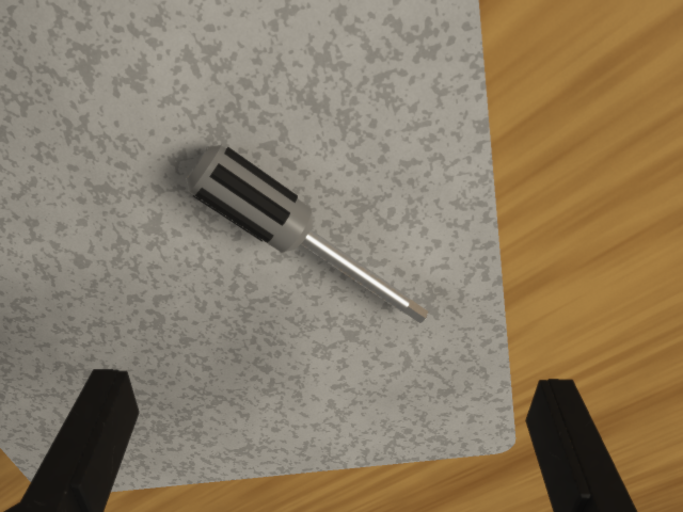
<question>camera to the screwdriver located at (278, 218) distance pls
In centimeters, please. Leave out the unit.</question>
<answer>19.0</answer>
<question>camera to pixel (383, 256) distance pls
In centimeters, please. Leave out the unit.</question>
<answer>22.1</answer>
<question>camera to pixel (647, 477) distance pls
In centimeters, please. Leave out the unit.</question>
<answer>29.4</answer>
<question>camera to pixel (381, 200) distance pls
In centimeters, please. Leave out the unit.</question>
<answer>20.7</answer>
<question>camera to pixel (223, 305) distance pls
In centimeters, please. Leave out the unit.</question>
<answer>23.9</answer>
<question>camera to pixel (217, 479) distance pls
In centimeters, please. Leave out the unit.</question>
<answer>31.0</answer>
